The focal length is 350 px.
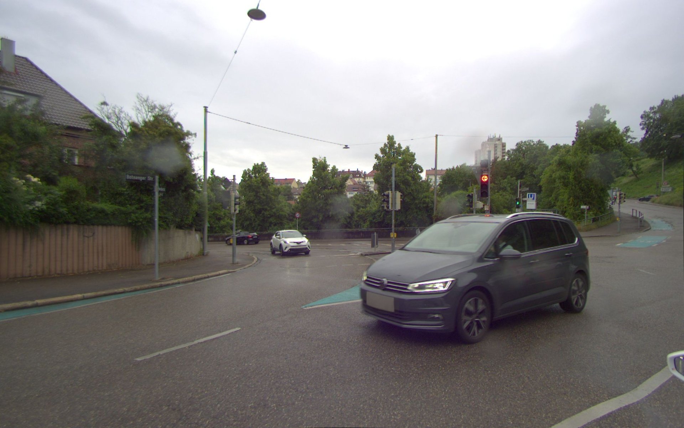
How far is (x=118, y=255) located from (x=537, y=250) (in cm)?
1411

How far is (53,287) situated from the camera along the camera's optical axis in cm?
820

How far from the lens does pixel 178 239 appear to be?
17227 millimetres

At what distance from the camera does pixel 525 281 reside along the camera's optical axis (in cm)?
503

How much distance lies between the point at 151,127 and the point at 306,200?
25896 mm

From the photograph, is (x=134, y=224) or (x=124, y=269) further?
(x=134, y=224)

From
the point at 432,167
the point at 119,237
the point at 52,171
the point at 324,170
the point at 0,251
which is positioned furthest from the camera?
the point at 324,170

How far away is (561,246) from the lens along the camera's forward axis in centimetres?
575

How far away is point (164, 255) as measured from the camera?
16.0m

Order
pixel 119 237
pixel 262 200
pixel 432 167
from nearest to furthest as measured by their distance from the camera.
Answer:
pixel 119 237, pixel 432 167, pixel 262 200

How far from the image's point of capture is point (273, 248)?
23.6 metres

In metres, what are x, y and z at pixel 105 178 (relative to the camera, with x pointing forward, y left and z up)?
(20.05, 13.63, 2.07)

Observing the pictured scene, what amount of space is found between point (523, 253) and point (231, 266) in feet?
38.4

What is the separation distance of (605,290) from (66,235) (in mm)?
15234

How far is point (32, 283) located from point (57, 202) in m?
2.95

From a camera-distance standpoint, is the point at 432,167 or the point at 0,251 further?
the point at 432,167

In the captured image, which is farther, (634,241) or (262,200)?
(262,200)

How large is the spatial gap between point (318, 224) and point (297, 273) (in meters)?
30.8

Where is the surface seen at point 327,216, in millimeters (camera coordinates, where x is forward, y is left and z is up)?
(41732, 1995, -24)

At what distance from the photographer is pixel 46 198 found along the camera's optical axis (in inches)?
409

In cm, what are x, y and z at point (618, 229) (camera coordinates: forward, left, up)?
(2775, -2167, -100)

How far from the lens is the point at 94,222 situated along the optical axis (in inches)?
484

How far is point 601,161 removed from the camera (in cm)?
3562
